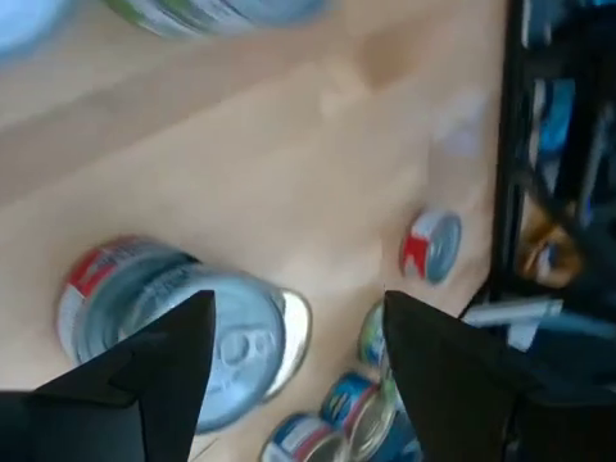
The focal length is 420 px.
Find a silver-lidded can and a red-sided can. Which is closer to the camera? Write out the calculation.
Silver-lidded can: pixel (306, 442), depth ~ 36.5 cm
Red-sided can: pixel (429, 256), depth ~ 44.4 cm
Depths: 36.5 < 44.4
Closer: silver-lidded can
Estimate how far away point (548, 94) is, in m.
0.55
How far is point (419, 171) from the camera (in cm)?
43.5
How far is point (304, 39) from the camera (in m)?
0.28
